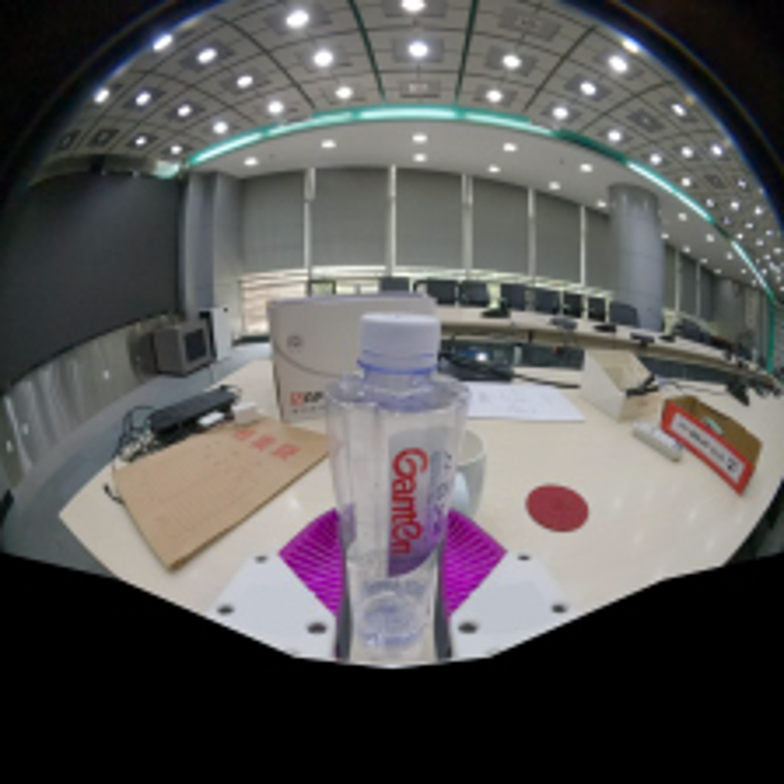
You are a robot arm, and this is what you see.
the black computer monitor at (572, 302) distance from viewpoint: 520.1 centimeters
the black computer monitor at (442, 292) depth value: 480.1 centimeters
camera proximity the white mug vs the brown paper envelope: The white mug
